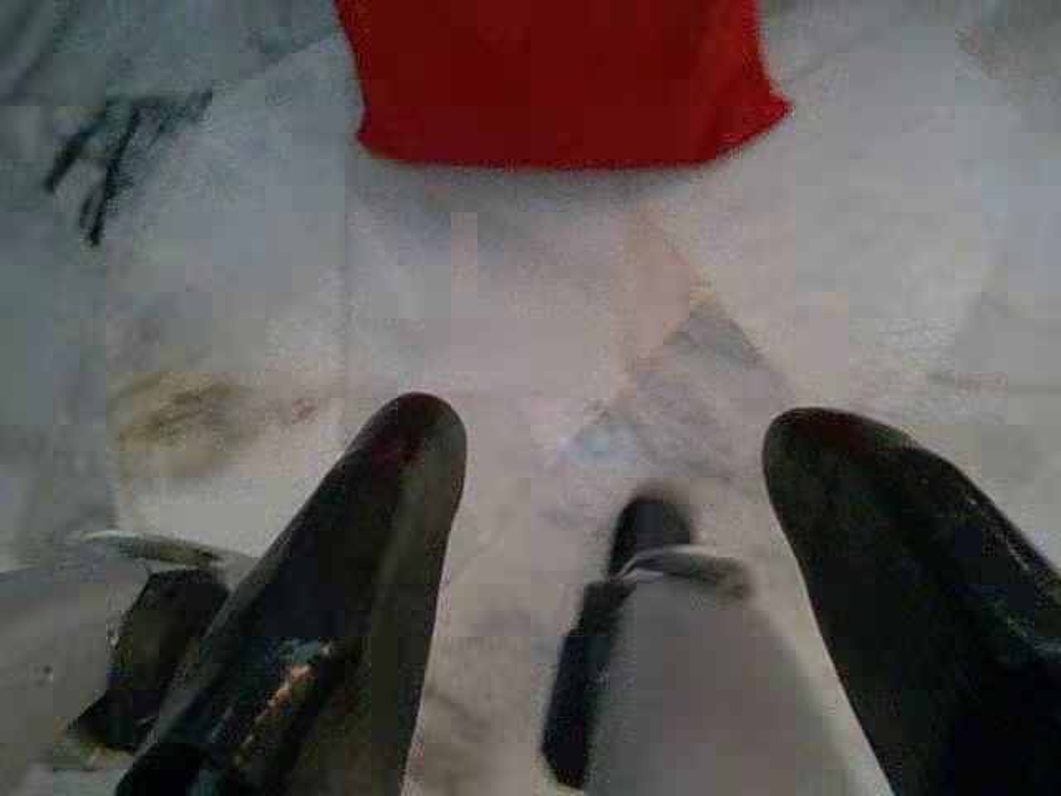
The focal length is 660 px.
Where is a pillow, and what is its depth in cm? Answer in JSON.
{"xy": [556, 73], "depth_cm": 49.6}
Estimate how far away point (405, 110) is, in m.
0.553
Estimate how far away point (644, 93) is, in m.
0.520
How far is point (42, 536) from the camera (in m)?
0.700
